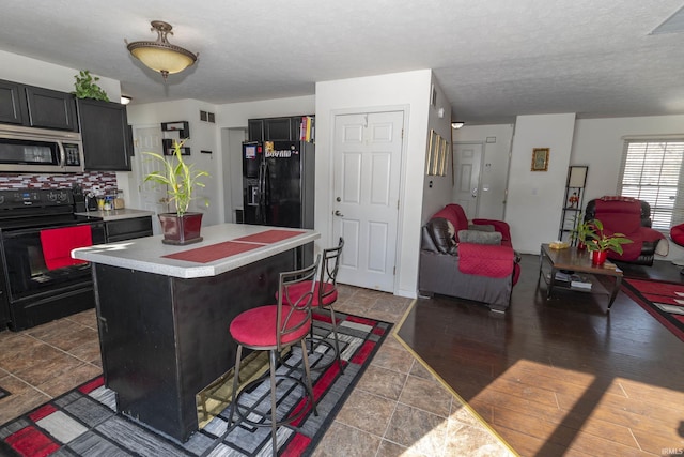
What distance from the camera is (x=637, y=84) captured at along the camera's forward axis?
364 cm

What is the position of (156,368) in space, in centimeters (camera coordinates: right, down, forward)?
(-95, 72, 158)

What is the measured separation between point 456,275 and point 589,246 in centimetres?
152

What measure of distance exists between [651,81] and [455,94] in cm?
212

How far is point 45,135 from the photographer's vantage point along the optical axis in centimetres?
292

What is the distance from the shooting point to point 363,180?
3.72 meters

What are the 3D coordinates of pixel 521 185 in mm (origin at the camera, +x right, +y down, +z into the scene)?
(3337, -797, 5766)

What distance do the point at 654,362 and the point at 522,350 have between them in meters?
0.94

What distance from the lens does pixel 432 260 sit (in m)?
3.48

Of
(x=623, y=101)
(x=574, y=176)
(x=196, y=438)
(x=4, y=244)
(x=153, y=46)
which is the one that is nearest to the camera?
(x=196, y=438)

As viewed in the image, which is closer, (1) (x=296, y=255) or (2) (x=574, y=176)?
(1) (x=296, y=255)

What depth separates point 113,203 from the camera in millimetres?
3664

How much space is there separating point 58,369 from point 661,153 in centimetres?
839

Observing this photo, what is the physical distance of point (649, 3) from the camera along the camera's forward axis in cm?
197

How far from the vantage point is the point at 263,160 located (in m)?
4.04

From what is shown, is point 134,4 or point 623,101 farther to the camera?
point 623,101

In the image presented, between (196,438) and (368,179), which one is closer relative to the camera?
(196,438)

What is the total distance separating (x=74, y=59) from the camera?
3117 mm

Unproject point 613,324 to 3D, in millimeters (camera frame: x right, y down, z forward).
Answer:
(2643, 935, 3006)

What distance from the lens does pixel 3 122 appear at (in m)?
2.66

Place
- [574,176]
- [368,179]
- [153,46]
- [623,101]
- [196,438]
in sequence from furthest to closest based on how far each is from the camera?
[574,176], [623,101], [368,179], [153,46], [196,438]

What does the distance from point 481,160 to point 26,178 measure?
7.10 metres

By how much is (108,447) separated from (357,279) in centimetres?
278
